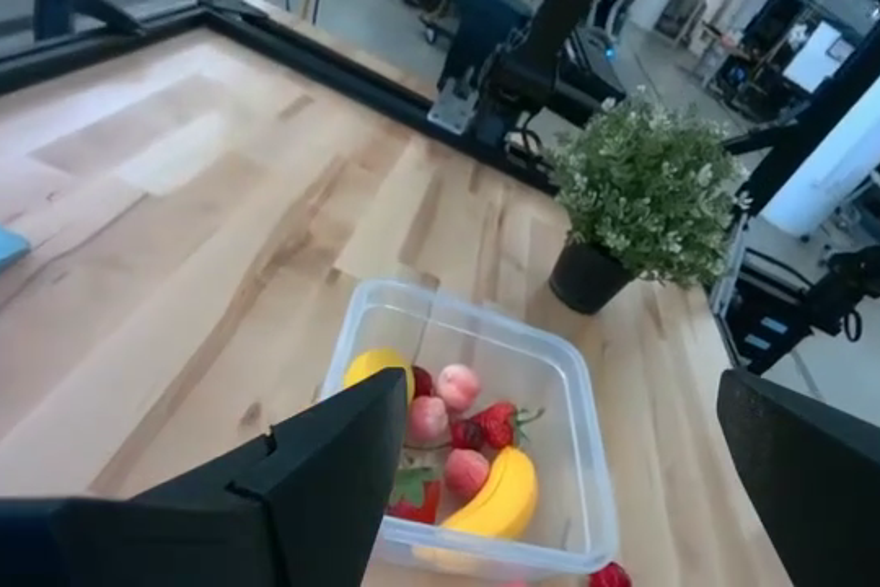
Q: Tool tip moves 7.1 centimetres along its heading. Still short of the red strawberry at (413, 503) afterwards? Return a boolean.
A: true
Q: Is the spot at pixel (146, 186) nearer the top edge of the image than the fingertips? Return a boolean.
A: true
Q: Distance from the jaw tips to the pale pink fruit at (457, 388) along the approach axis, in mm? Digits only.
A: 228
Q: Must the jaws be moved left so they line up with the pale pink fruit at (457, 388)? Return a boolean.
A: true
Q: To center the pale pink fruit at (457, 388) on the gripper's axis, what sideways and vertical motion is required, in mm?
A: left: 53, down: 128
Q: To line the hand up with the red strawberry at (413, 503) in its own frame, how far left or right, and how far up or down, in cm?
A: left: 6.9, down: 15.1
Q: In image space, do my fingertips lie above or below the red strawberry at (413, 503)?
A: above
